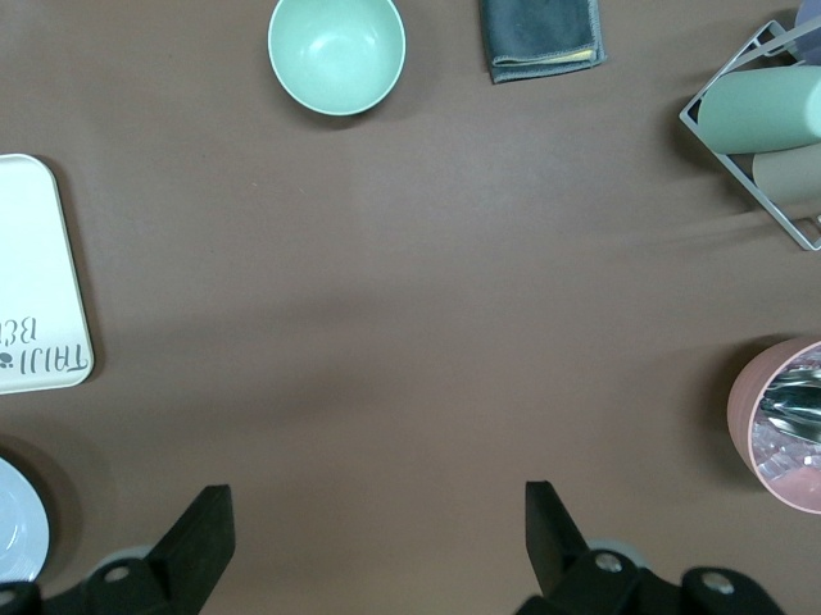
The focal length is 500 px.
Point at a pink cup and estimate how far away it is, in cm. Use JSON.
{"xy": [797, 490], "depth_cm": 55.1}
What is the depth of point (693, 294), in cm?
58.1
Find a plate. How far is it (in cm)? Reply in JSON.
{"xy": [44, 332], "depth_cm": 57.4}
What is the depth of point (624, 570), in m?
0.10
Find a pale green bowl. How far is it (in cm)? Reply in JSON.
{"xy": [335, 50], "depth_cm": 52.4}
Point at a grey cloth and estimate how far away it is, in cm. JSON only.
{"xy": [534, 37], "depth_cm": 52.6}
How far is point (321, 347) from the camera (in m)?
0.58
